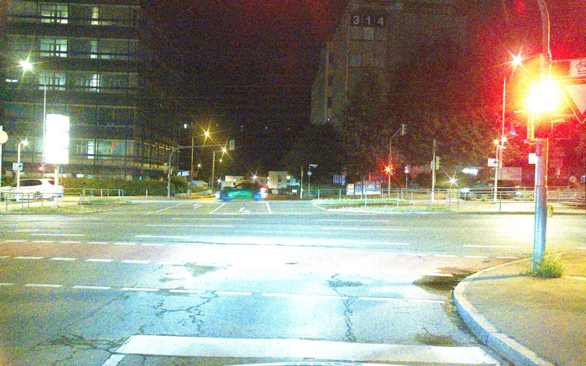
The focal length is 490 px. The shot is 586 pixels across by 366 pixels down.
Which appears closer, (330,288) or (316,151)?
(330,288)

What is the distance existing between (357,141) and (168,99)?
32207mm

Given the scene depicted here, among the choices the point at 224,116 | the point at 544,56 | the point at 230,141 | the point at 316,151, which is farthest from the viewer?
the point at 316,151

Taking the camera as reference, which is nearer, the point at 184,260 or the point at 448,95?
the point at 184,260

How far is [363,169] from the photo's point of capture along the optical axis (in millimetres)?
51280

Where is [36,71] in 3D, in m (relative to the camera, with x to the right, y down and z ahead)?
(-30.95, -12.24, 58.31)

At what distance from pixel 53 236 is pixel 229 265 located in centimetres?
691

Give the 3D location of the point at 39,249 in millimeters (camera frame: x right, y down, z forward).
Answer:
(-5713, 1458, 10916)

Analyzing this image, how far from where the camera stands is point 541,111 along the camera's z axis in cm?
862

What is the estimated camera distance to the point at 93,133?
191 ft

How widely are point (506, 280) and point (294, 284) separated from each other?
3.57m

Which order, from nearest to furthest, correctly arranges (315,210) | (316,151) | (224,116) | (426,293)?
(426,293), (315,210), (224,116), (316,151)

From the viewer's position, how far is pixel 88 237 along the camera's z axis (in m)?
13.4

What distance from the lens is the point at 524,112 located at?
889cm

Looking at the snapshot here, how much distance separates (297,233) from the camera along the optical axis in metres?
15.4

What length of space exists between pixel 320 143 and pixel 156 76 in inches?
921

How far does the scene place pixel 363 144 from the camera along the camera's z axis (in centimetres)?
5191

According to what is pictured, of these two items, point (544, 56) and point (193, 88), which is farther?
point (193, 88)

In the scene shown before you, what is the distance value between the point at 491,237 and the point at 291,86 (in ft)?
50.5

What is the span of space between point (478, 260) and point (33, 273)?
8667 mm

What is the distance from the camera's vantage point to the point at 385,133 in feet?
166

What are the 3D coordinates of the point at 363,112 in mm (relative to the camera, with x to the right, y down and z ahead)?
(7197, -7041, 53932)

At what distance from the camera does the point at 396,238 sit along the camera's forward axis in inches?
570
